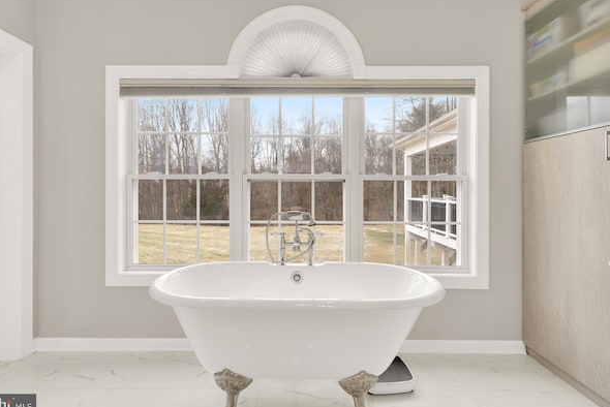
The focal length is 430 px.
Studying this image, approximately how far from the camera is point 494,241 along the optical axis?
9.91 feet

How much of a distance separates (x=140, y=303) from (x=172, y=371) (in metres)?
0.58

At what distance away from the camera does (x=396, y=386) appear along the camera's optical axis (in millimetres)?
2417

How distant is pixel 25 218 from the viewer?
2806 millimetres

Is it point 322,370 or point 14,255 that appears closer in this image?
point 322,370

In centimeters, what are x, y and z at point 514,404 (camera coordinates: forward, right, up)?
(234, 112, -107)

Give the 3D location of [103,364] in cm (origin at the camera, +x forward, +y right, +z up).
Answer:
(278, -131, -104)

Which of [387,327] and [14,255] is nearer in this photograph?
[387,327]

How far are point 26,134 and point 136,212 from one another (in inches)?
34.2

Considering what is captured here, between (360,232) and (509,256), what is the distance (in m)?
1.04

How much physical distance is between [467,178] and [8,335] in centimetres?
331

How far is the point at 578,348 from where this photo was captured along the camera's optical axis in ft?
8.08

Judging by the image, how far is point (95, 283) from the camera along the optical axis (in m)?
3.01

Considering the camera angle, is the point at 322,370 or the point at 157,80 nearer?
the point at 322,370

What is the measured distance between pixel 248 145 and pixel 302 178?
462mm

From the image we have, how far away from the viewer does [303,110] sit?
3133 mm

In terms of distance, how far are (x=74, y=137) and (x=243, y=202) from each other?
1263 mm

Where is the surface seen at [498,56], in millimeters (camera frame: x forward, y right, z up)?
(2983, 1337, 1018)

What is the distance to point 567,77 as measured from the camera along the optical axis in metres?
2.58

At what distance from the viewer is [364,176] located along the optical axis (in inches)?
121

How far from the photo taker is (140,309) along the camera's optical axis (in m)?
3.02
